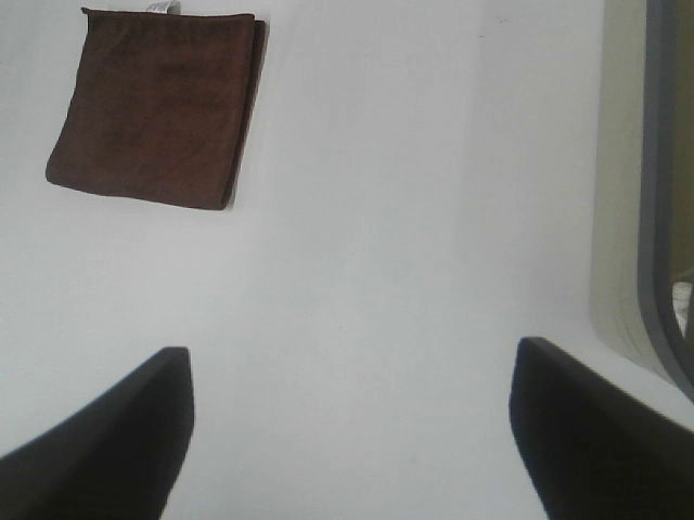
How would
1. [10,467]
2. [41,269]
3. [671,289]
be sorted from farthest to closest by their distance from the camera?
[41,269] > [671,289] > [10,467]

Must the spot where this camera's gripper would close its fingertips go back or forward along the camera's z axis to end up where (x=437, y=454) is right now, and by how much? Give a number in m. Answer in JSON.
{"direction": "forward", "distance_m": 0.250}

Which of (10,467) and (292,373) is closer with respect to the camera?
(10,467)

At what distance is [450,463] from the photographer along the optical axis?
1.205 feet

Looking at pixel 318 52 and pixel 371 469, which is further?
pixel 318 52

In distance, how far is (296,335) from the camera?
409 mm

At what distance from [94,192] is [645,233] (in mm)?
433

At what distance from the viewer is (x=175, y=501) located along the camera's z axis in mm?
413

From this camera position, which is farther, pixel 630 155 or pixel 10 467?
pixel 630 155

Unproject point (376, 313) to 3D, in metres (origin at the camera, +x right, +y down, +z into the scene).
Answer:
(0.022, 0.053, 0.397)

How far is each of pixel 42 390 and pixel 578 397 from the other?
1.574 feet

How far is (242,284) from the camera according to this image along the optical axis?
16.83 inches

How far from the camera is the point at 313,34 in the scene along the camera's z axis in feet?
1.48

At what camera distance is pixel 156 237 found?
455 millimetres

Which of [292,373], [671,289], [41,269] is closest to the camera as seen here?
[671,289]

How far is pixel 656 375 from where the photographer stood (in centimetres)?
34.4

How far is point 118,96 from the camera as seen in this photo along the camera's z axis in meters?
0.48

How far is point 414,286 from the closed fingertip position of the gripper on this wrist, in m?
0.28

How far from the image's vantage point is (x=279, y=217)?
1.410ft

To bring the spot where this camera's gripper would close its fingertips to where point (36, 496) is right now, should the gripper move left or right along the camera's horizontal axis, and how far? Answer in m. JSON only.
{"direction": "left", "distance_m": 0.038}

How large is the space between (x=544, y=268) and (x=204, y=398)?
0.27m

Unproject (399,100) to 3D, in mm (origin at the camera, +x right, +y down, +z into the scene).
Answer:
(41, -110, 423)

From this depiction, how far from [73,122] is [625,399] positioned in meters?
0.51

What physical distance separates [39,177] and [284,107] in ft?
0.78

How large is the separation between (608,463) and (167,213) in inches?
16.66

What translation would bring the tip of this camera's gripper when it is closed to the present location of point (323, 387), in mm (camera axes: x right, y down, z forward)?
(-17, 76, 277)

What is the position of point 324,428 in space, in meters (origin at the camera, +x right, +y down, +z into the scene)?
(-0.016, 0.135, 0.392)
